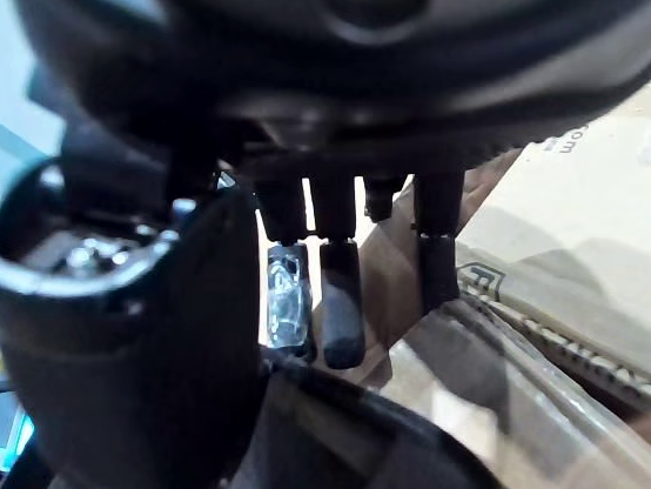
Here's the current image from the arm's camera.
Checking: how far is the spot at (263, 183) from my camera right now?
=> about 10.6 centimeters
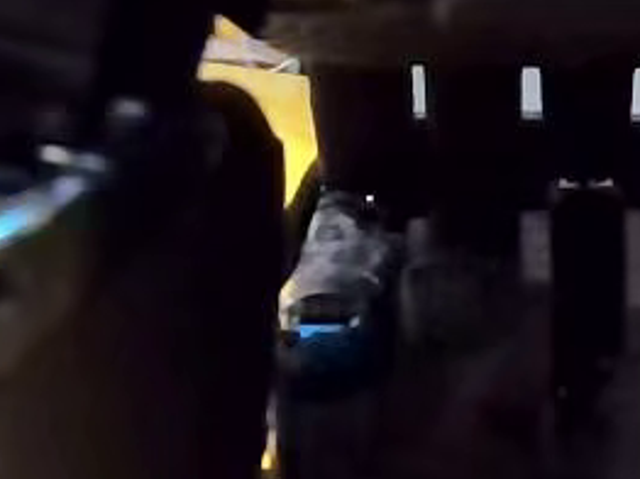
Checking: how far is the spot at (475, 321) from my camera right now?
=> about 11.4 centimeters
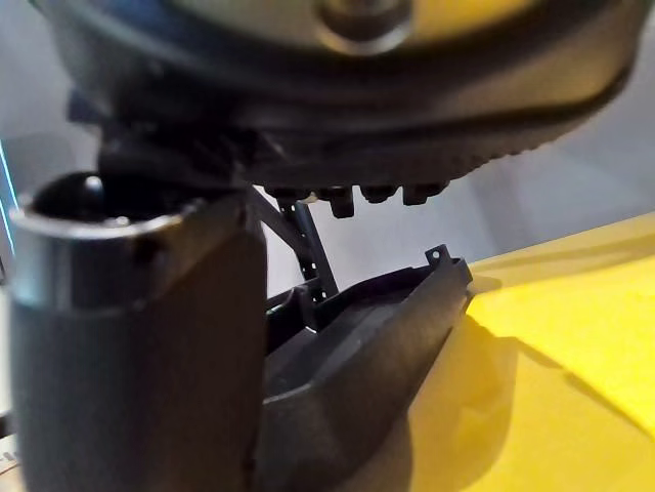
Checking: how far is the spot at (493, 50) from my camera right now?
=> about 4.6 centimeters
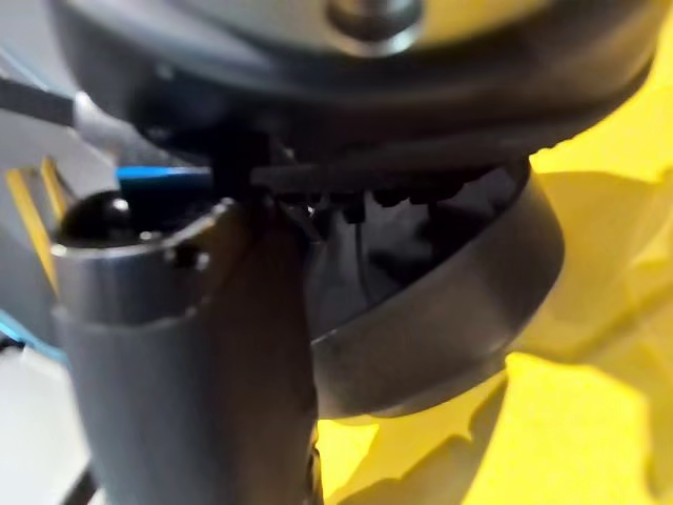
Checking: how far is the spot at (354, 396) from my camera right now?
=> about 10.9 centimeters
